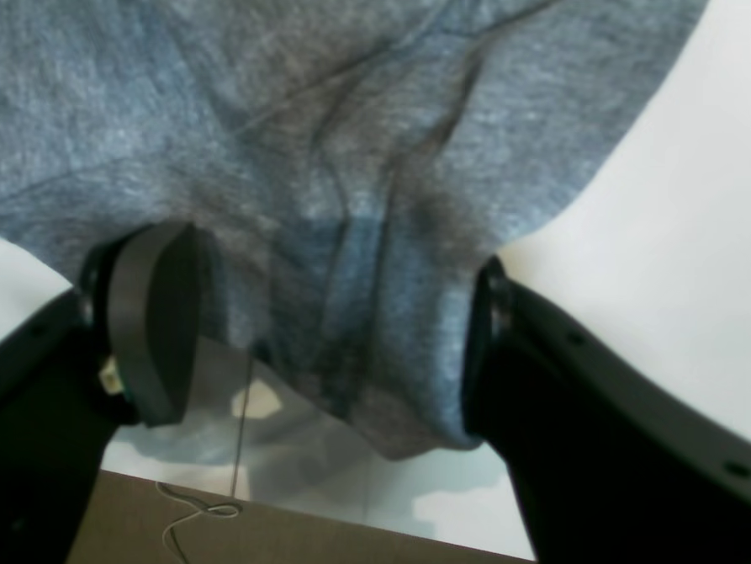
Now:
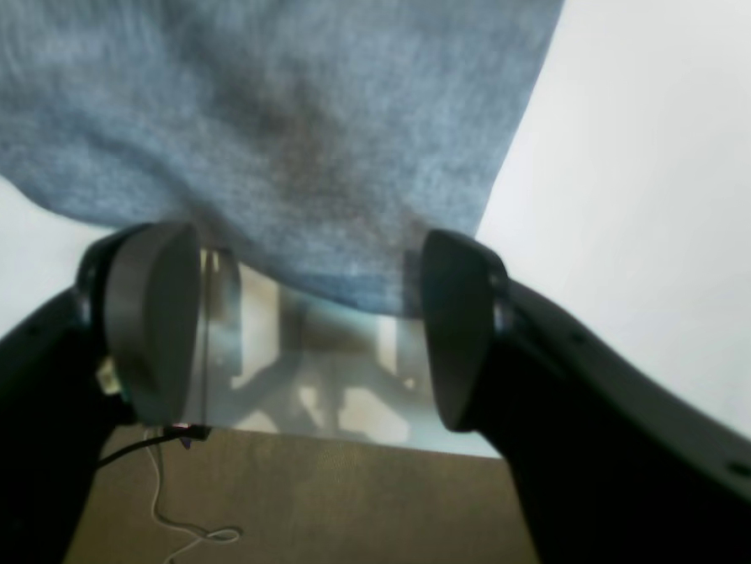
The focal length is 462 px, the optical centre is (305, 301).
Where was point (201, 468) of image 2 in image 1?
hidden
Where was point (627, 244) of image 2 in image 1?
[681, 376]
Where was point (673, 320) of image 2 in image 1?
hidden
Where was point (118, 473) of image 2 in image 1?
hidden
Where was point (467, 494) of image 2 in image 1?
hidden
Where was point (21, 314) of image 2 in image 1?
hidden
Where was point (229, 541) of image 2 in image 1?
[228, 516]
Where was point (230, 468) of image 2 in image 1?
hidden
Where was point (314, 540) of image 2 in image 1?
[311, 522]
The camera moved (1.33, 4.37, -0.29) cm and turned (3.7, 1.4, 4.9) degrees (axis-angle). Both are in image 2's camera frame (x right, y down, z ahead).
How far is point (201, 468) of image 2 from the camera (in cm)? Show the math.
Same point in image 1: hidden, so can't triangulate
Estimated depth ≈ 103.1 cm
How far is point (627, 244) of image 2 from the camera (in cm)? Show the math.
Same point in image 1: (681, 376)
Lens distortion: small
Without the rotation = (681, 376) rotated by (-3.7, -1.4, -4.9) degrees = (673, 373)
Parallax in y = 373 - 244 = 129 px
Pixels from centre = 373 - 301 = 72 px
Depth = (focal length * move down - pixels from centre * move ahead) / parallax = (462 * 4.37 - 72 * (-0.29)) / 129 = (2018.94 - (-20.88)) / 129 = 2039.82 / 129 = 15.8 cm
